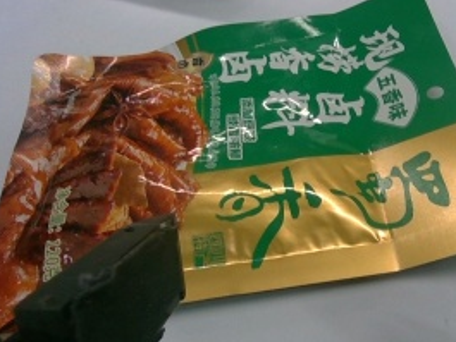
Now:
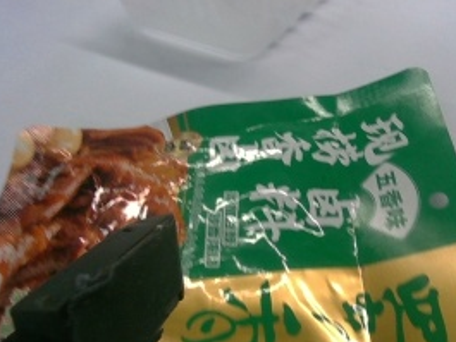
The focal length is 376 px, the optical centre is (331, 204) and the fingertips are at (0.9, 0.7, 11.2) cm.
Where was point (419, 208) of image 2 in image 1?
[417, 101]
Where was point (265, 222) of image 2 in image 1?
[280, 121]
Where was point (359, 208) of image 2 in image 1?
[363, 106]
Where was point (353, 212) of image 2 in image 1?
[358, 110]
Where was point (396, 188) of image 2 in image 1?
[396, 87]
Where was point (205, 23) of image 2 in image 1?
out of view
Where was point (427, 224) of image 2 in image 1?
[426, 112]
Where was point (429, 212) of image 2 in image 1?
[427, 102]
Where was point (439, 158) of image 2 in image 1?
[433, 59]
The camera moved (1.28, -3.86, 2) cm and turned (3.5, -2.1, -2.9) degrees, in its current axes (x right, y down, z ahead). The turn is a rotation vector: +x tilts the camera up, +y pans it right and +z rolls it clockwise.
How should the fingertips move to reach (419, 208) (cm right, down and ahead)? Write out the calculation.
Match in image 1: (417, 101)
Lens distortion: small
With the camera's turn undone = (417, 101) rotated by (-3.5, 2.1, 2.9) degrees = (435, 129)
Parallax in y = 129 - 208 = -79 px
Pixels from centre = 129 - 204 = -75 px
Depth = (focal length * move down - pixels from centre * move ahead) / parallax = (376 * (-3.86) - (-75) * 2) / (-79) = (-1451.36 - (-150)) / (-79) = -1301.36 / (-79) = 16.5 cm
Right of the camera = (x - centre x) * depth / focal length = (419 - 331) * 16.5 / 376 = 3.9 cm
Down from the camera = (y - centre y) * depth / focal length = (208 - 204) * 16.5 / 376 = 0.2 cm
Offset = (right, down, depth) - fingertips = (3.9, 0.2, 16.5) - (0.9, 0.7, 11.2) = (3.0, -0.5, 5.3) cm
Between the fingers? no
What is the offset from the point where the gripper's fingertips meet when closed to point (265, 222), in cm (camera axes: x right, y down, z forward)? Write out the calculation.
Match in image 1: (280, 121)
Lens distortion: small
With the camera's turn undone = (280, 121) rotated by (-3.5, 2.1, 2.9) degrees = (298, 143)
Parallax in y = 143 - 222 = -79 px
Pixels from centre = 143 - 204 = -61 px
Depth = (focal length * move down - pixels from centre * move ahead) / parallax = (376 * (-3.86) - (-61) * 2) / (-79) = (-1451.36 - (-122)) / (-79) = -1329.36 / (-79) = 16.8 cm
Right of the camera = (x - centre x) * depth / focal length = (265 - 331) * 16.8 / 376 = -2.9 cm
Down from the camera = (y - centre y) * depth / focal length = (222 - 204) * 16.8 / 376 = 0.8 cm
Offset = (right, down, depth) - fingertips = (-2.9, 0.8, 16.8) - (0.9, 0.7, 11.2) = (-3.8, 0.1, 5.6) cm
Between the fingers? no
